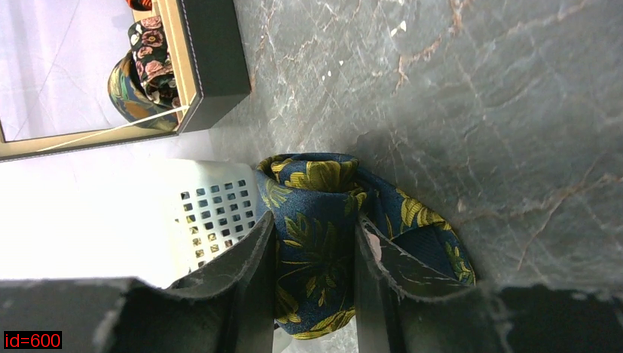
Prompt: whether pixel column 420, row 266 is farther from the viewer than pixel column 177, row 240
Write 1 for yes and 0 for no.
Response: 0

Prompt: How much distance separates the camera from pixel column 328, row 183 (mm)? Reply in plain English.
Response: Roughly 143 mm from the viewpoint.

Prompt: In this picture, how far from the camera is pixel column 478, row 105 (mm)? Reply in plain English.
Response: 107 mm from the camera.

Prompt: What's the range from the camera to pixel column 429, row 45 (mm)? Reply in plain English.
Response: That's 120 mm.

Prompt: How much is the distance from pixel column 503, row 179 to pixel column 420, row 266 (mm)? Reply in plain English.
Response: Just about 46 mm.

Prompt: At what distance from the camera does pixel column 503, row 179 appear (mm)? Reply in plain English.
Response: Pixel column 503, row 179 sits about 105 mm away.

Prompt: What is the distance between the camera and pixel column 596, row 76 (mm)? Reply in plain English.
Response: About 78 mm from the camera.

